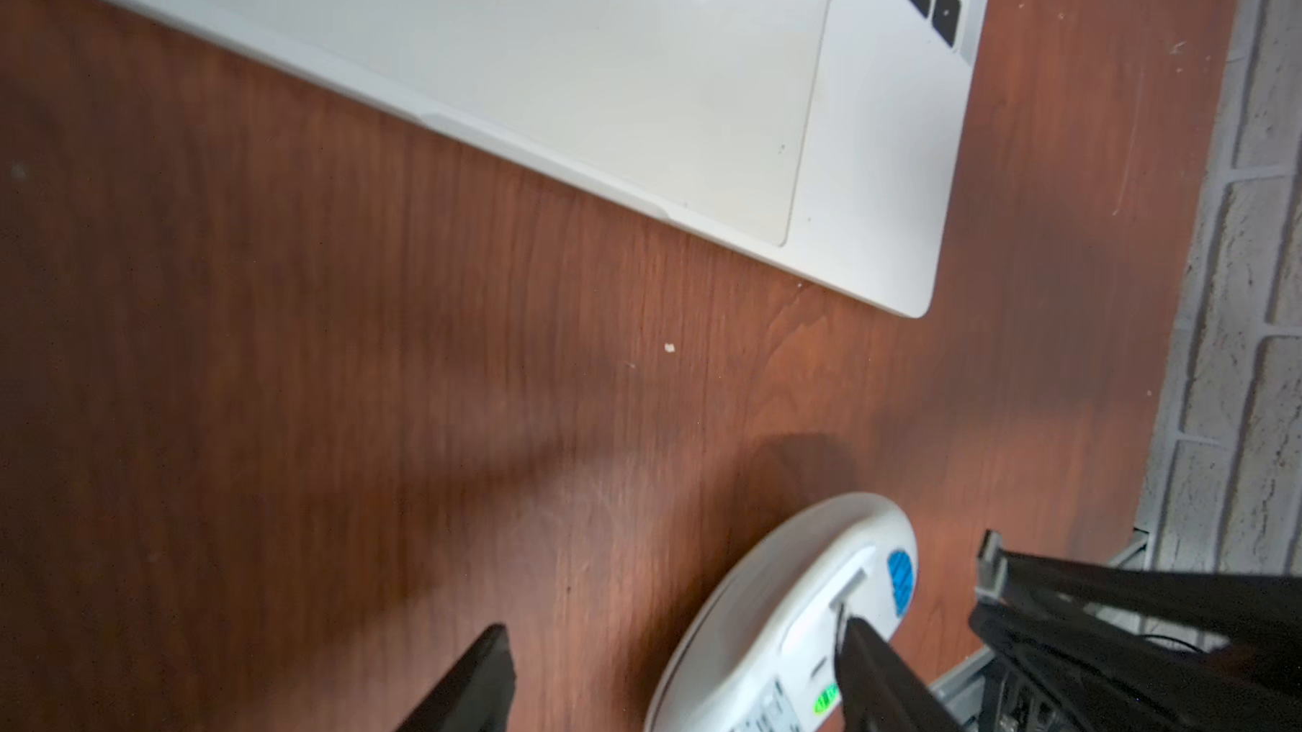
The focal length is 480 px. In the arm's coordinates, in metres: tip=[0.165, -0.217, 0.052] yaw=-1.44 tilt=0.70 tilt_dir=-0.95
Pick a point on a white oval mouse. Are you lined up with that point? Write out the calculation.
White oval mouse: at (746, 695)
Going straight down, the gripper lands at: (587, 544)
Gap right in the picture ≈ 0.030 m
Gap up in the picture ≈ -0.037 m
Picture right, in the arm's axes = (cos(yaw), sin(yaw)) = (cos(-1.44), sin(-1.44)) = (0.130, -0.991)
Picture up, in the arm's axes = (-sin(yaw), cos(yaw)) = (0.991, 0.130)
Move = gap right × picture right + gap up × picture up = 0.030 × (0.130, -0.991) + (-0.037) × (0.991, 0.130) = (-0.033, -0.035) m
Goal = tip + move = (0.165, -0.217) + (-0.033, -0.035) = (0.132, -0.252) m
Length of the move = √((-0.033)² + (-0.035)²) = 0.048 m
Lined up (within 0.02 m)? 0.048 ≥ 0.02, so no
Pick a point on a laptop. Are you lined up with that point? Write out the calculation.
Laptop: at (726, 71)
Going straight down, the gripper lands at: (587, 544)
Gap right in the picture ≈ 0.038 m
Gap up in the picture ≈ 0.114 m
Picture right, in the arm's axes = (cos(yaw), sin(yaw)) = (cos(-1.44), sin(-1.44)) = (0.130, -0.991)
Picture up, in the arm's axes = (-sin(yaw), cos(yaw)) = (0.991, 0.130)
Move = gap right × picture right + gap up × picture up = 0.038 × (0.130, -0.991) + 0.114 × (0.991, 0.130) = (0.118, -0.023) m
Goal = tip + move = (0.165, -0.217) + (0.118, -0.023) = (0.283, -0.240) m
Length of the move = √(0.118² + (-0.023)²) = 0.120 m
Lined up (within 0.02 m)? 0.120 ≥ 0.02, so no
